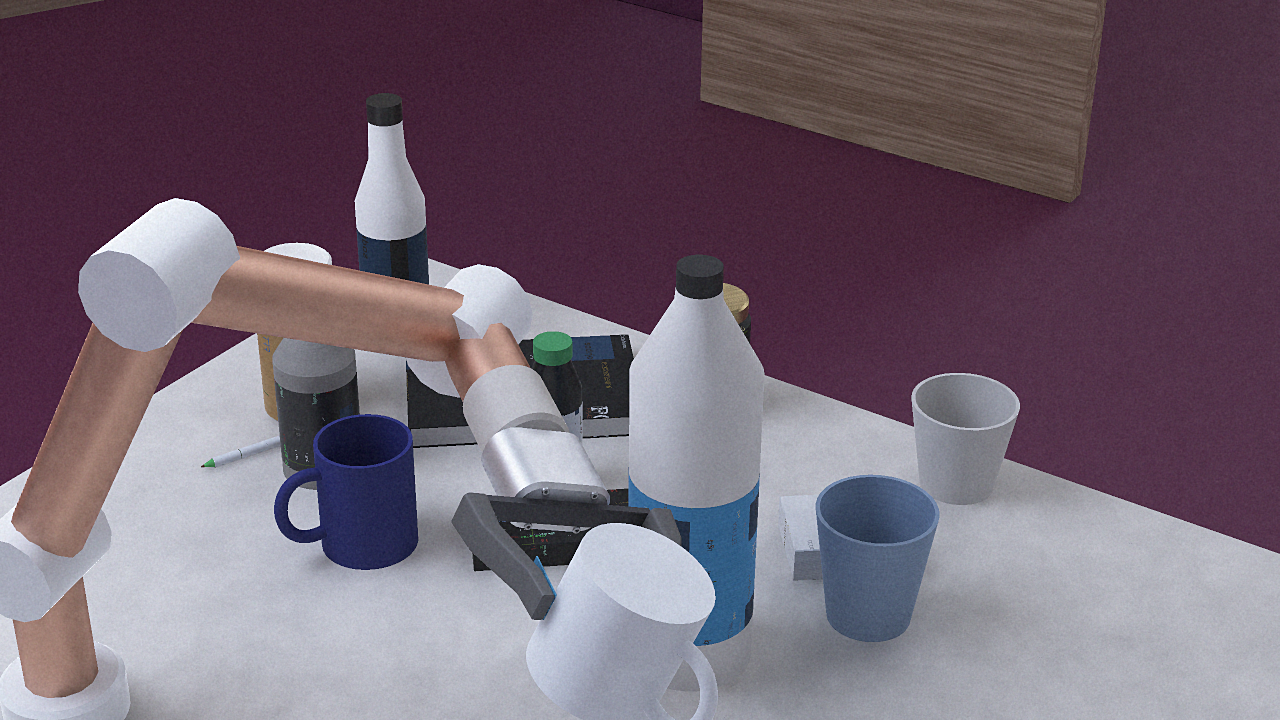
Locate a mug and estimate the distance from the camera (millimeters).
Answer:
[624, 627], 1101 millimeters

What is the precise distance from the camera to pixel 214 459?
5.347 feet

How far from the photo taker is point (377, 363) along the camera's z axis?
5.823ft

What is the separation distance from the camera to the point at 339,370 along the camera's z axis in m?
1.562

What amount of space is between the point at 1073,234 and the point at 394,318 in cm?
227.2

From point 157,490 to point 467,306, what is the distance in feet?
1.384

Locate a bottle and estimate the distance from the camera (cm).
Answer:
(390,200), 171.2 cm

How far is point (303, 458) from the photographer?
159.4cm

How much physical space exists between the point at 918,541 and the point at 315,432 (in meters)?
0.485

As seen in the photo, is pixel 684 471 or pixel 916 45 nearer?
pixel 684 471

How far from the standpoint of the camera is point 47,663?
4.344ft

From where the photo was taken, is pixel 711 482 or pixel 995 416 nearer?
pixel 711 482

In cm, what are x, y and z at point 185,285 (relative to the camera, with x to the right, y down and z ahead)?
(-25.2, -4.1, 112.5)

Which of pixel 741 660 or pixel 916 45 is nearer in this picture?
pixel 741 660

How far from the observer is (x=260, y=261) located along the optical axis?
1.187 metres

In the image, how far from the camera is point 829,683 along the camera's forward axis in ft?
4.635

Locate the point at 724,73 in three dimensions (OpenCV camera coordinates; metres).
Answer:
(0.156, -0.528, 3.739)

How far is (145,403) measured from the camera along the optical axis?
120.6cm

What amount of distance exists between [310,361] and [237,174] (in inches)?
80.17
